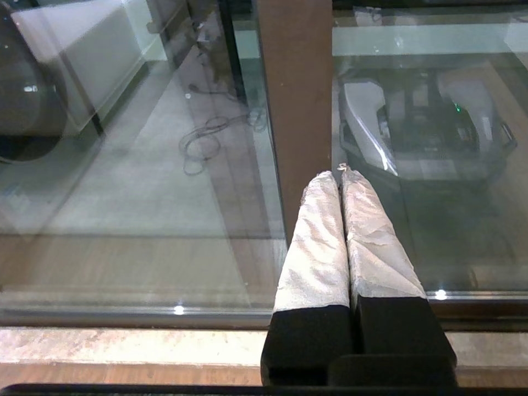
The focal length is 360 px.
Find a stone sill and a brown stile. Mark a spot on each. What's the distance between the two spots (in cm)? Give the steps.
Stone sill: at (118, 347), depth ≈ 93.0 cm
Brown stile: at (293, 99), depth ≈ 44.6 cm
Offset across the image ≈ 70.5 cm
Depth offset = 93.0 − 44.6 = 48.4 cm
Total distance = √(offset across the image² + depth offset²) = √(70.5² + 48.4²) = 85.5 cm
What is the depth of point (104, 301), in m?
0.976
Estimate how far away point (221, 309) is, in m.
0.969
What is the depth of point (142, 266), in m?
0.835
